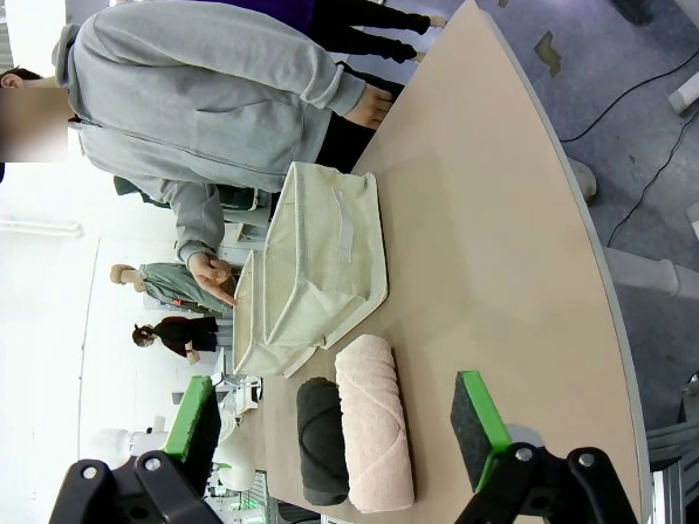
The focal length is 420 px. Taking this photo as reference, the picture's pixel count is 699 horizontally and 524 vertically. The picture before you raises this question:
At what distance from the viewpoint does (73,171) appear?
3.845 meters

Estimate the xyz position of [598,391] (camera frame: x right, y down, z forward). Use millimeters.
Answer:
(179, 91, 258)

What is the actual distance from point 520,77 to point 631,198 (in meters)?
0.939

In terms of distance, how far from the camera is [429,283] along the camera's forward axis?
0.489 metres

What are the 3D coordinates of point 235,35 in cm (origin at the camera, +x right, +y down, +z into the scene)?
(-17.2, -34.9, 57.3)

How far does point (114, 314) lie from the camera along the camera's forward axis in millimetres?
4247

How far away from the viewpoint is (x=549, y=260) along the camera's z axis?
0.321 m

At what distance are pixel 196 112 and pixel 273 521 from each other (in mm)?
2100

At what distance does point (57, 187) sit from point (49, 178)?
0.568 ft

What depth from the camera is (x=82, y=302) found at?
4.152 metres

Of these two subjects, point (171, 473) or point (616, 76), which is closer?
point (171, 473)

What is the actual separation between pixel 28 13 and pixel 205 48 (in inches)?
119.79

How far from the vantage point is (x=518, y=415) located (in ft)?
1.074

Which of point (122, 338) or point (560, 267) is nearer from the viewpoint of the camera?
point (560, 267)

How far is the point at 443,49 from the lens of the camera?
502 mm

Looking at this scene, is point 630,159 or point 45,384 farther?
point 45,384

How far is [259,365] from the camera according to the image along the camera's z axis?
3.044 feet

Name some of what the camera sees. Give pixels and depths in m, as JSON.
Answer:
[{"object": "grey towel", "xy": [321, 443], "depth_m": 0.624}]
